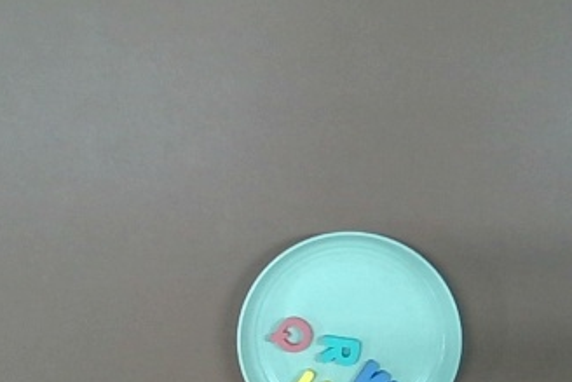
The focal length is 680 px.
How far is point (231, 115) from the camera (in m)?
0.599
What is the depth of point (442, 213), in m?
0.604
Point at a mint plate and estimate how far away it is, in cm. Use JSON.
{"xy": [356, 276], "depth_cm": 61.3}
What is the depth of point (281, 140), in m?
0.600
